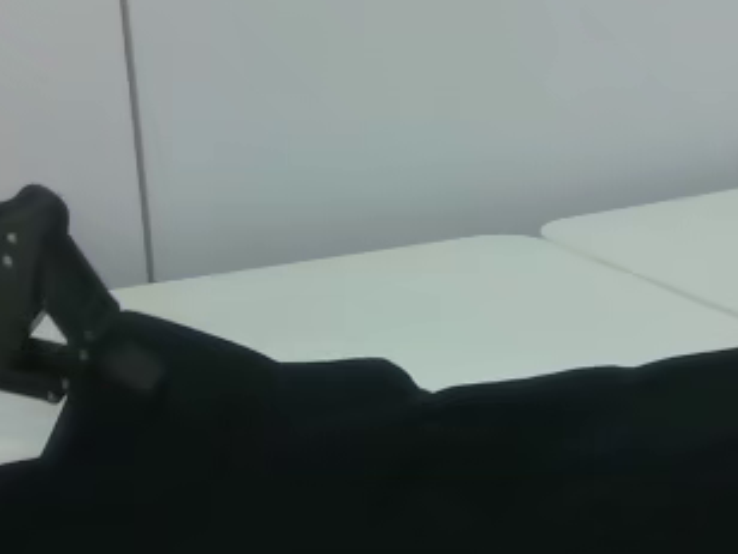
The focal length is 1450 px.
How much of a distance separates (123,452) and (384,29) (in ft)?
1.299

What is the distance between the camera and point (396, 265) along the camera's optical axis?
777 millimetres

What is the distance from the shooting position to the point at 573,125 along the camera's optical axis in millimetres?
902

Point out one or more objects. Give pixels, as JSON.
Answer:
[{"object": "sleeve", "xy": [200, 360]}]

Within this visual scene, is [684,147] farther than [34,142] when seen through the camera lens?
Yes

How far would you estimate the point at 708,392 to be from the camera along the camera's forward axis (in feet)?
1.867

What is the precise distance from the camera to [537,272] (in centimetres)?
75.4

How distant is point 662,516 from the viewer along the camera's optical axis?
463 millimetres

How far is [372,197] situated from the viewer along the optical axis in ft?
2.844

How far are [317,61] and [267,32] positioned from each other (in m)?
0.034

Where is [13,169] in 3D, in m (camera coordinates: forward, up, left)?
(0.788, 0.057, 0.190)

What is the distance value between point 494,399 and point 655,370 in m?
0.081

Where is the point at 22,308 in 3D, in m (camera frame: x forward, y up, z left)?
(0.485, -0.011, 0.115)

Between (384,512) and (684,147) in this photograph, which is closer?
(384,512)

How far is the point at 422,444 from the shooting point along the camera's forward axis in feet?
1.683

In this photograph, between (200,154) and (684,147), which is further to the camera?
(684,147)

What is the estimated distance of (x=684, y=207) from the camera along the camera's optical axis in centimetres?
88.1

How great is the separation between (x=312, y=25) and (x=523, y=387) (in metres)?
0.324
